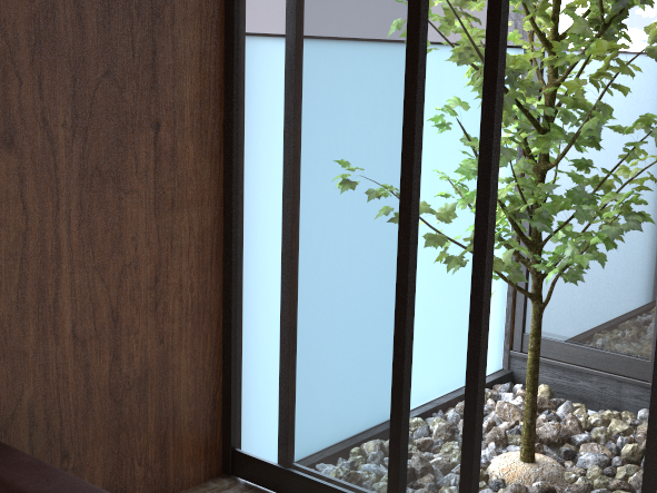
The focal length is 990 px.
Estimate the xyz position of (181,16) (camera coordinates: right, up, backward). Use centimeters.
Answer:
(-45, 71, -307)

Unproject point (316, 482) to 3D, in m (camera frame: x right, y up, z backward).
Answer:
(-0.04, -0.77, -3.23)

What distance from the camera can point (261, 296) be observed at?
3.29 meters

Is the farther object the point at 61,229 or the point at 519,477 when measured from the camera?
the point at 519,477

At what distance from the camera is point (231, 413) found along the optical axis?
3.44 metres

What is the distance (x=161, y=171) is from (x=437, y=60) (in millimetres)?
932

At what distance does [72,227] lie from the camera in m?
2.86

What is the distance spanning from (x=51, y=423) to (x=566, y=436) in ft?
7.59

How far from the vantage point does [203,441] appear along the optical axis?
3417 millimetres

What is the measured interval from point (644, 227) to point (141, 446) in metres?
2.59

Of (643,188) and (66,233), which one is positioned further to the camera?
(643,188)

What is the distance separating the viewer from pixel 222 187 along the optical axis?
331cm

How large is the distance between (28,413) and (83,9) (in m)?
1.16

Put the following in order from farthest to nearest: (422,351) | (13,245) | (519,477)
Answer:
(519,477)
(422,351)
(13,245)

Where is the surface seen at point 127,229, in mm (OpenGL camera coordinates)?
(-615, 51, -3022)

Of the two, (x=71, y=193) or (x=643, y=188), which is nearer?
(x=71, y=193)

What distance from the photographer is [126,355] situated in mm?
3089

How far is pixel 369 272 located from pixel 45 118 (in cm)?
103

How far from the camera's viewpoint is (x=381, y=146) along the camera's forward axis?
289cm

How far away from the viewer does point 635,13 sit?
4.46m

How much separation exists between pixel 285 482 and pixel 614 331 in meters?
2.11

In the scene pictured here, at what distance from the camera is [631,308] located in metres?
4.65

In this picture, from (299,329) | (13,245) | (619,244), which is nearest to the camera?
(13,245)
